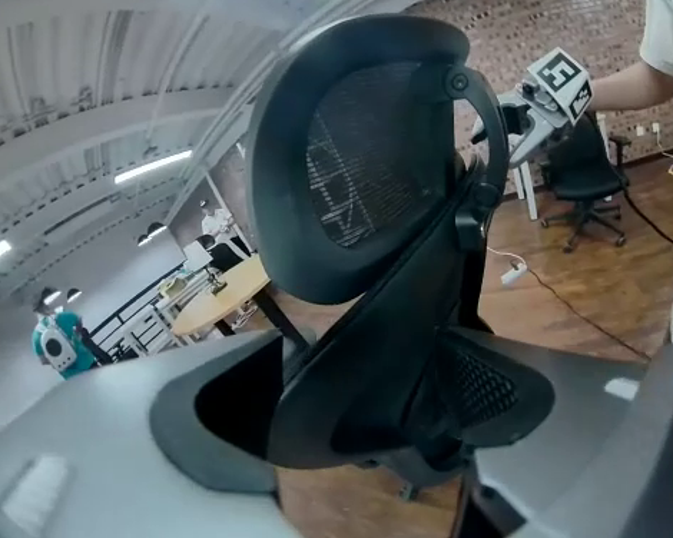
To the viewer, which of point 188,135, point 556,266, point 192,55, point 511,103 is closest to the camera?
point 511,103

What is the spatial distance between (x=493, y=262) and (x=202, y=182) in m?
5.73

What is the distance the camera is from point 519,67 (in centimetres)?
106.7

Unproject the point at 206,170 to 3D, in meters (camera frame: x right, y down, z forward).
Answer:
(-2.975, -2.065, 4.223)

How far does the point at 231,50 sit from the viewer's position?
5.590 feet

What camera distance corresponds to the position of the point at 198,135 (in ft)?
11.55

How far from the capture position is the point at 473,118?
5.358 feet

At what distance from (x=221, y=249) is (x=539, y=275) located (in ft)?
10.66

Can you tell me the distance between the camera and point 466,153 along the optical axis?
1913 millimetres

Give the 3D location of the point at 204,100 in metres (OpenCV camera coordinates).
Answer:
(-1.961, -2.231, 2.257)

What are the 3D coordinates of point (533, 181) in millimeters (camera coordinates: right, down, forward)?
(2147, -884, 1651)

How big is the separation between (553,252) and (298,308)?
2.48 m

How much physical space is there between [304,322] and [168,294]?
179.1cm

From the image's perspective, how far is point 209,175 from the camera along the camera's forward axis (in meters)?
4.28

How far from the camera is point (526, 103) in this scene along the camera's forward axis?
19.4 centimetres

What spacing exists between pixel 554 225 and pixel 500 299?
0.94 metres

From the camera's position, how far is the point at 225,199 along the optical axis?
458.8 cm

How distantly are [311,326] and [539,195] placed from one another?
278.1 centimetres

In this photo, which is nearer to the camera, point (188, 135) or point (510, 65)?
point (510, 65)

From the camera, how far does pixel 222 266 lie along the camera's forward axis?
275.8 cm

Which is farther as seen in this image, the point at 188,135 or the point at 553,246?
the point at 188,135

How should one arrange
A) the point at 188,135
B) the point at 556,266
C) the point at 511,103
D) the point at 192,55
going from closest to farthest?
the point at 511,103
the point at 556,266
the point at 192,55
the point at 188,135
